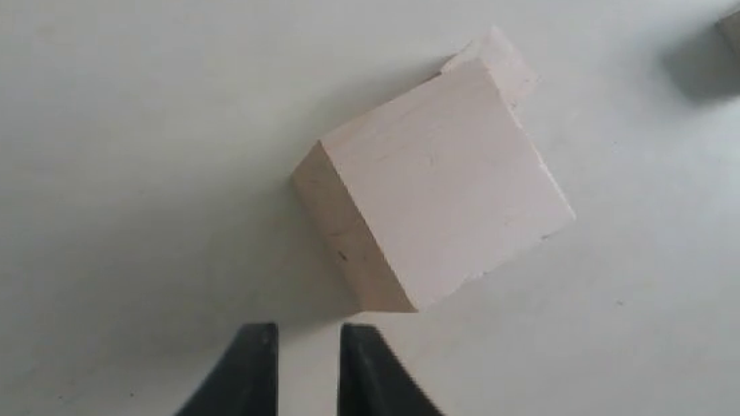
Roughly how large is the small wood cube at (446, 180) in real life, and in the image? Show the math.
Real span ≈ 9.9 cm
Edge pixels: (330, 245), (527, 136)
Apparent span = sqrt((527 - 330)^2 + (245 - 136)^2) = 225 px
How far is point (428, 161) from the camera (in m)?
0.26
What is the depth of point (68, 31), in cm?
32.0
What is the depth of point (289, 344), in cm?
31.7
